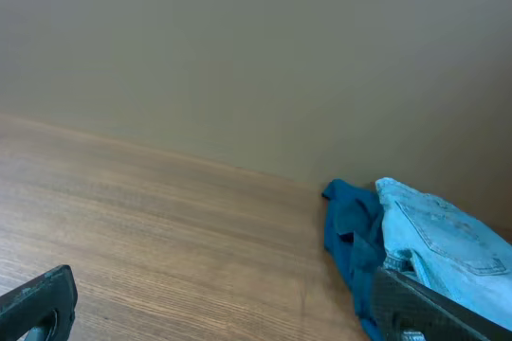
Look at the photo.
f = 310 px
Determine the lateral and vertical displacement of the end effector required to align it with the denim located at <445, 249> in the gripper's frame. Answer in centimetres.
28.2 cm right, then 19.2 cm down.

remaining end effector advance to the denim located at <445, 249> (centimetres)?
25.2 cm.

